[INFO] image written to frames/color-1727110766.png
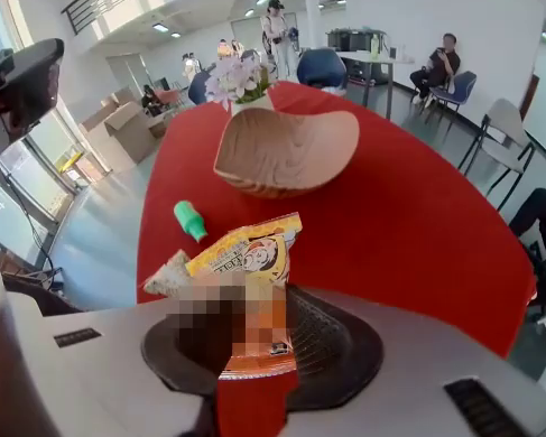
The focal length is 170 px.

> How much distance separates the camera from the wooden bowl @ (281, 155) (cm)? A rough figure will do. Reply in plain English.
Estimated at 33 cm.
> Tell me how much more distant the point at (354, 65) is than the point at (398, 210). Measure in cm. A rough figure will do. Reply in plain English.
The point at (354, 65) is 210 cm farther back.
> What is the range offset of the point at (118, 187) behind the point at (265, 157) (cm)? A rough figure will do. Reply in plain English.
Around 144 cm, I think.
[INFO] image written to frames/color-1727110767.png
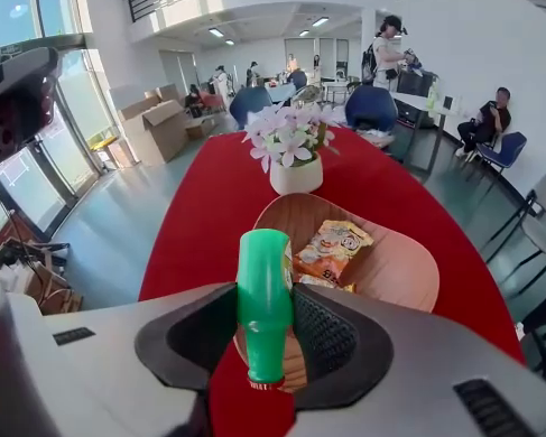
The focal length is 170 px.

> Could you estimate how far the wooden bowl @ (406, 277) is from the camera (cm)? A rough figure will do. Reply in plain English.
The wooden bowl @ (406, 277) sits about 18 cm away.
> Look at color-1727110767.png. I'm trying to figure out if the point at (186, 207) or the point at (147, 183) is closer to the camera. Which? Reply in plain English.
Pretty sure it's the point at (186, 207).
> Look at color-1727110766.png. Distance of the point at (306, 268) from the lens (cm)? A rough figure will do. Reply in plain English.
Depth: 22 cm.
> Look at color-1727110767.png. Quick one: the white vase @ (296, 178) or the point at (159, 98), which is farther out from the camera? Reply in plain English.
The more distant is the point at (159, 98).
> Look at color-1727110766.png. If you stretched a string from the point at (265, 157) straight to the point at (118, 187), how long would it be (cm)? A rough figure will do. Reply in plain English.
Roughly 253 cm in a straight line.
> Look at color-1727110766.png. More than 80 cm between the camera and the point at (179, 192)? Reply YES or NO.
NO
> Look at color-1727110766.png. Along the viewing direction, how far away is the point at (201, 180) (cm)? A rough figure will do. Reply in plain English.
It's roughly 35 cm from the lens.
